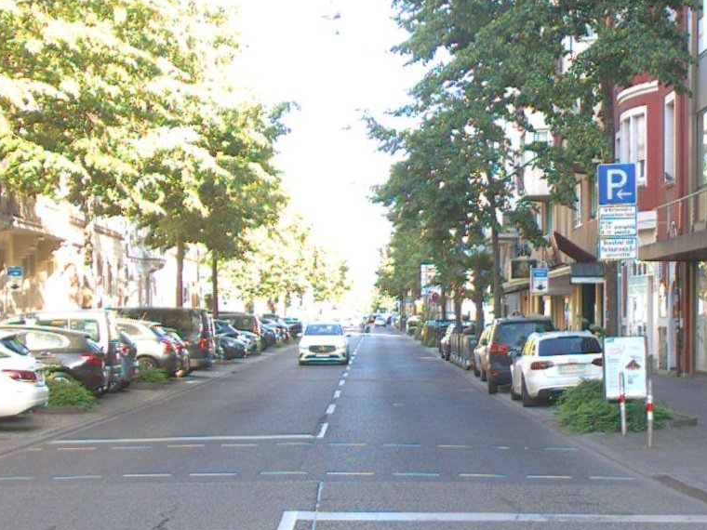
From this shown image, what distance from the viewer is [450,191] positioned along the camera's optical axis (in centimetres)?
4755

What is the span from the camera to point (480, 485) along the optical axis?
15019 millimetres

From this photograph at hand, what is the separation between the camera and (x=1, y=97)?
993 inches

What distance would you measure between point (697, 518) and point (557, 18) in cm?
1514

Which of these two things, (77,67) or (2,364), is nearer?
(2,364)

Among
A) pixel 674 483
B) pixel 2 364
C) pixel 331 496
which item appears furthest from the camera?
pixel 2 364

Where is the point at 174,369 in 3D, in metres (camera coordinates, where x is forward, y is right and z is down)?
(39.52, -4.61, 2.60)

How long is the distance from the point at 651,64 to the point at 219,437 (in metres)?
8.33

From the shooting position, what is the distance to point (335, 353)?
55536mm

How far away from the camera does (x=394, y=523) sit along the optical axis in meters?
12.0

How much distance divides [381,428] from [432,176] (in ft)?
79.6

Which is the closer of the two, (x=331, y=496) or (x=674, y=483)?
(x=331, y=496)

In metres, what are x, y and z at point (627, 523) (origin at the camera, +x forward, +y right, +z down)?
(12.11, 2.24, 2.01)

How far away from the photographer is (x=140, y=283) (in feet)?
253

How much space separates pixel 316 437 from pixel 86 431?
4.34m

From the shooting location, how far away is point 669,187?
39.4 metres

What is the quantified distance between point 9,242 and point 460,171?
594 inches

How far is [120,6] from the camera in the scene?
87.5ft

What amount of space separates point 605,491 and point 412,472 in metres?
2.57

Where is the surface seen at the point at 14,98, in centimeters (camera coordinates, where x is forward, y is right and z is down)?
(2465, -537, -253)

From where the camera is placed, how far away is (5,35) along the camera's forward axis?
27093 millimetres

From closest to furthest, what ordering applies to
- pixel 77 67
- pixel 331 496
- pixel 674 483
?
pixel 331 496
pixel 674 483
pixel 77 67

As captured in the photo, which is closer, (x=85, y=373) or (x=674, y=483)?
(x=674, y=483)
